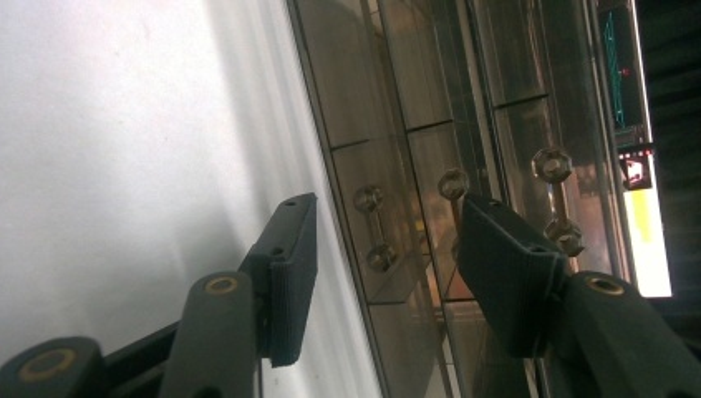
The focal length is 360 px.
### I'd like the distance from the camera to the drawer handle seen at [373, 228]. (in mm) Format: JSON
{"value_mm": 152}

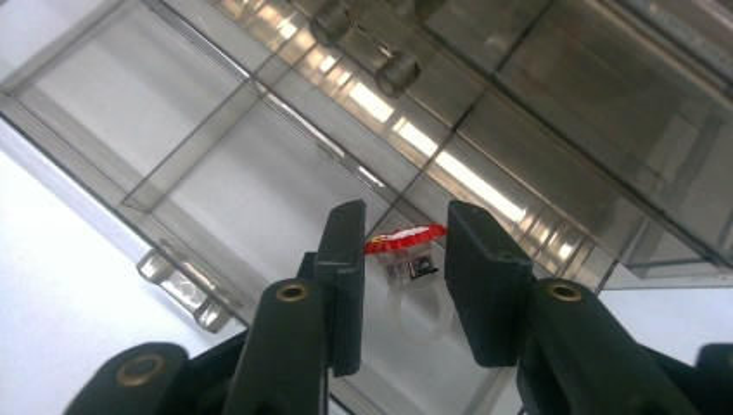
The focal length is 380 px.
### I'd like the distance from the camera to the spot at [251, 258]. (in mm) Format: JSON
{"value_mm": 145}

